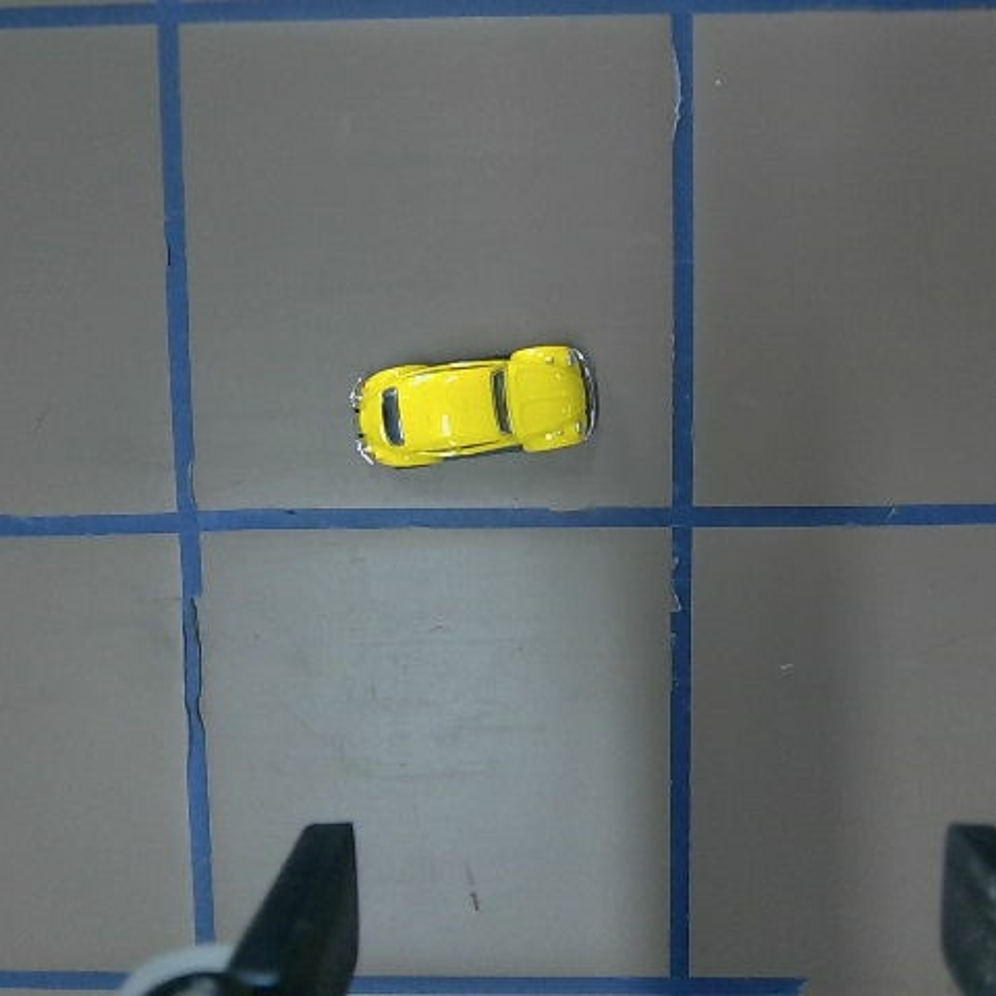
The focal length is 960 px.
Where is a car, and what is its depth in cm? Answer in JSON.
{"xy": [532, 403], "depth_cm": 43.3}
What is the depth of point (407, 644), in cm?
47.4
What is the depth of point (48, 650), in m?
0.477
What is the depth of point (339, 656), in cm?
47.5
